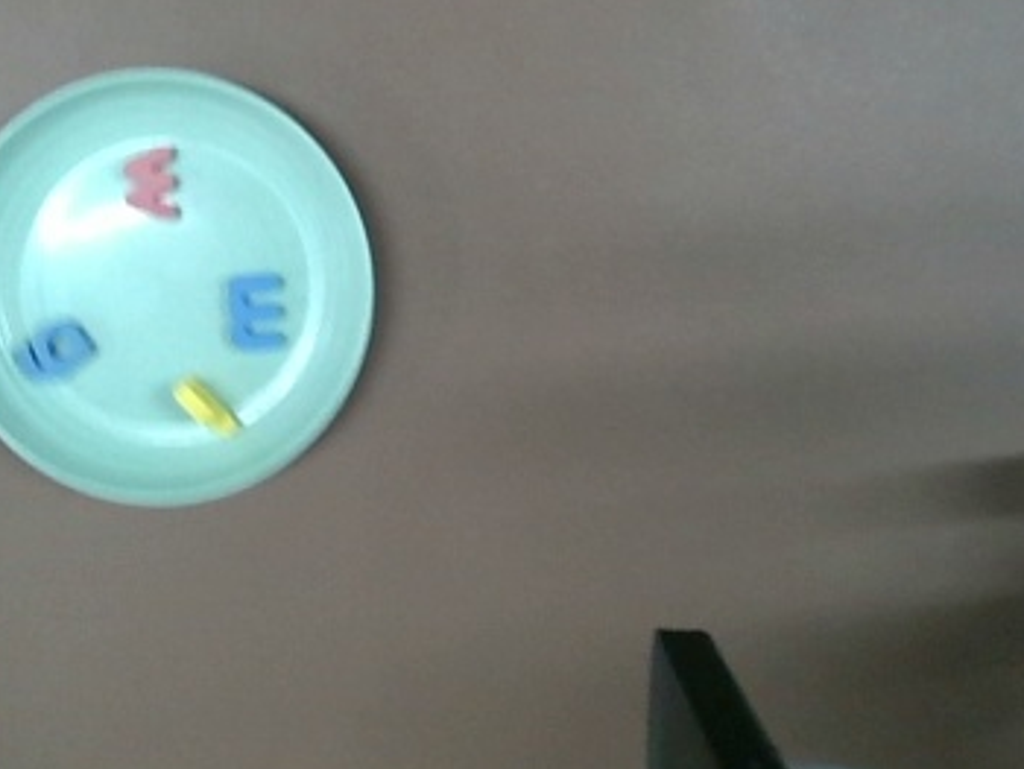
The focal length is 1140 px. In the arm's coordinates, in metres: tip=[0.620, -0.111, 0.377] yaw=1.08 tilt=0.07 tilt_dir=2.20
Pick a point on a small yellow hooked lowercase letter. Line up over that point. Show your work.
Small yellow hooked lowercase letter: pixel (203, 404)
Spot straight below the gripper: (347, 373)
Offset right in the picture: about -0.068 m
Offset up in the picture: about -0.015 m
Picture right, in the arm's axes = (cos(yaw), sin(yaw)) = (cos(1.08), sin(1.08)) = (0.471, 0.882)
Picture up, in the arm's axes = (-sin(yaw), cos(yaw)) = (-0.882, 0.471)
Move = offset right * picture right + offset up * picture up = -0.068 * (0.471, 0.882) + (-0.015) * (-0.882, 0.471) = (-0.019, -0.067) m
Goal = tip + move = (0.620, -0.111) + (-0.019, -0.067) = (0.601, -0.178) m
Distance to move = sqrt((-0.019)^2 + (-0.067)^2) = 0.070 m
Lined up before moving (within 0.02 m)? 0.070 >= 0.02, so no
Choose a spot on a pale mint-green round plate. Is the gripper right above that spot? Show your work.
Pale mint-green round plate: pixel (159, 285)
Spot straight below the gripper: (347, 373)
Offset right in the picture: about -0.089 m
Offset up in the picture: about 0.042 m
Picture right, in the arm's axes = (cos(yaw), sin(yaw)) = (cos(1.08), sin(1.08)) = (0.471, 0.882)
Picture up, in the arm's axes = (-sin(yaw), cos(yaw)) = (-0.882, 0.471)
Move = offset right * picture right + offset up * picture up = -0.089 * (0.471, 0.882) + 0.042 * (-0.882, 0.471) = (-0.079, -0.059) m
Goal = tip + move = (0.620, -0.111) + (-0.079, -0.059) = (0.541, -0.170) m
Distance to move = sqrt((-0.079)^2 + (-0.059)^2) = 0.099 m
Lined up (within 0.02 m)? 0.099 >= 0.02, so no
